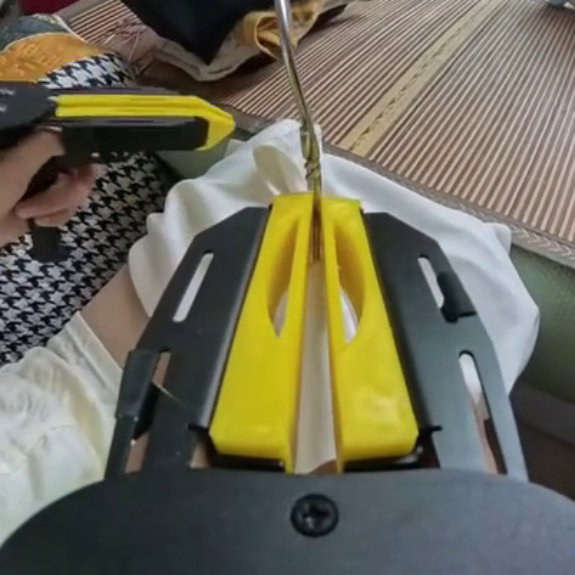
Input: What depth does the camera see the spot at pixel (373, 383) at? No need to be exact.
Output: 7 centimeters
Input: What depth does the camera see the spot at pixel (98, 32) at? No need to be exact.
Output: 86 centimeters
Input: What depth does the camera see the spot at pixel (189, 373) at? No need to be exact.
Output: 7 centimeters
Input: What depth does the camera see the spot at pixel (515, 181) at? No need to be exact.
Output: 46 centimeters
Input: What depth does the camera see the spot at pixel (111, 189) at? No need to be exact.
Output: 71 centimeters
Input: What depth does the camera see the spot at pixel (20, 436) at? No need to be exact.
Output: 26 centimeters
